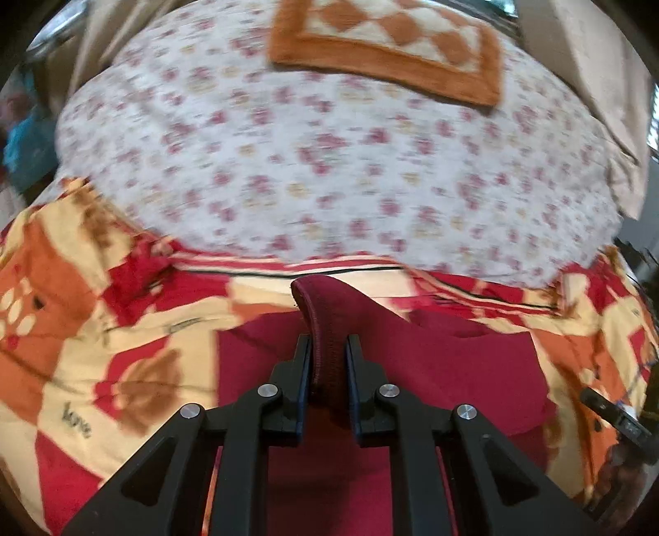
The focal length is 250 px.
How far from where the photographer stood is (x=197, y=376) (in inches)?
8.99

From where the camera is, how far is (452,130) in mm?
325

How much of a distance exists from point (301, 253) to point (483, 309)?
315 mm

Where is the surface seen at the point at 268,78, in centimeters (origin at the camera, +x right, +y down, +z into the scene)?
(-9.4, -30.1, 29.2)

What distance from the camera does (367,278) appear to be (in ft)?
1.22

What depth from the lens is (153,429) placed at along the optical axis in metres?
0.17

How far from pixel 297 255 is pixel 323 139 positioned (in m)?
0.18

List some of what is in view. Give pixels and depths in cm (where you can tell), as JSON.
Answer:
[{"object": "orange checked mat", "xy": [391, 45]}, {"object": "white floral bedsheet", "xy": [330, 165], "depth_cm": 33.7}, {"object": "dark red garment", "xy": [453, 371]}]

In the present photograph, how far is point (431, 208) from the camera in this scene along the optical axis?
36.0 centimetres

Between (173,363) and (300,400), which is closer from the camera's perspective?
(300,400)

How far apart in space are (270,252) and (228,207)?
0.311ft

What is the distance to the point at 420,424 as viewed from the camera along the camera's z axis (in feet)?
0.20

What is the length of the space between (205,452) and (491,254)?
0.47 m

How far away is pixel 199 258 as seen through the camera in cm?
34.9

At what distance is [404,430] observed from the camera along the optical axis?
0.06m

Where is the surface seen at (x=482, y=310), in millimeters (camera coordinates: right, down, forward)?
(258, 57, 370)

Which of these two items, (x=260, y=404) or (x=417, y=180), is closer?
(x=260, y=404)

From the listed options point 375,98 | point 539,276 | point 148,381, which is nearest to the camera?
point 148,381
